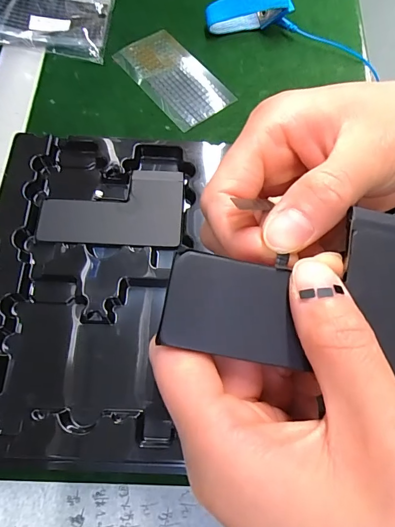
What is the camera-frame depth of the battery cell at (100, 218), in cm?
25.6
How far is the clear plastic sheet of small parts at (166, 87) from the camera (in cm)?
33.0
